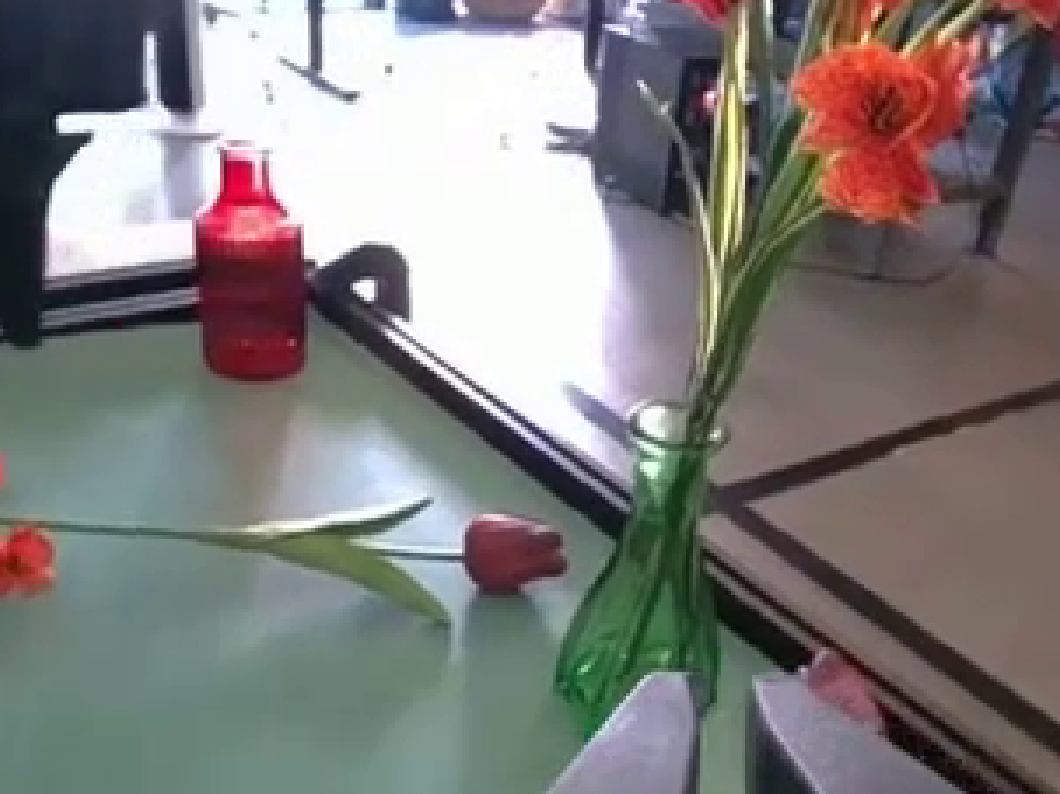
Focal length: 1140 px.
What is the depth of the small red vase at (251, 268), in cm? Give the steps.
True size ~ 13.2 cm
Edge pixels: (251, 145), (251, 379)
Size in pixels = 379 - 145 = 234 px
Distance from the camera = focal length * true size / size in pixels = 1140 * 13.2 / 234 = 64.3 cm
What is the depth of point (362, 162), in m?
3.783
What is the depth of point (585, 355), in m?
2.770
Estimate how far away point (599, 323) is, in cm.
294.0
